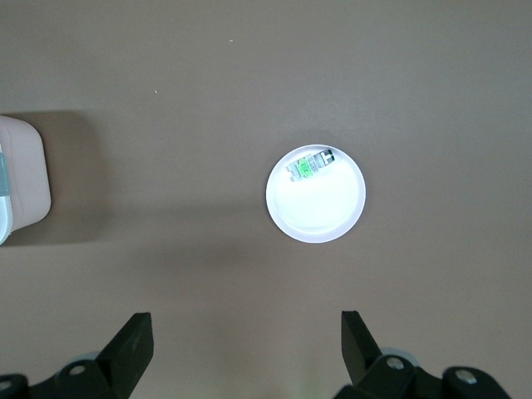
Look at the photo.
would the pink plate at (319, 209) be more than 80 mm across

Yes.

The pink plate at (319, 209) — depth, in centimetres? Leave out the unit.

61.7

